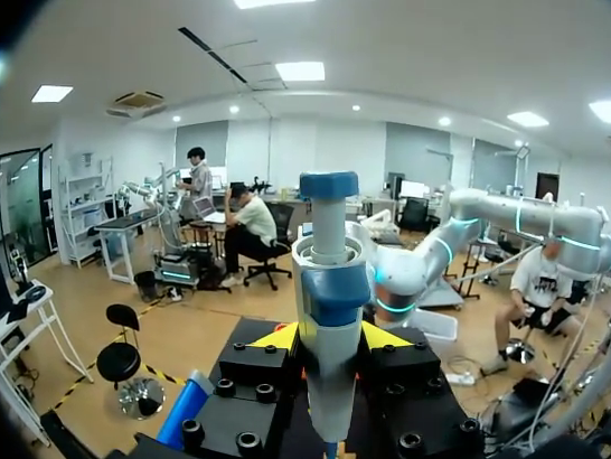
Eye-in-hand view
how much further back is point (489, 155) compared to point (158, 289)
2.19 metres
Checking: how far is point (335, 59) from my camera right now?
2.24 metres
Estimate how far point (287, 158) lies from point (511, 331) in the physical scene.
5.01 metres
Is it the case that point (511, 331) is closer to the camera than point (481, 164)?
yes
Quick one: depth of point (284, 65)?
2.35 metres
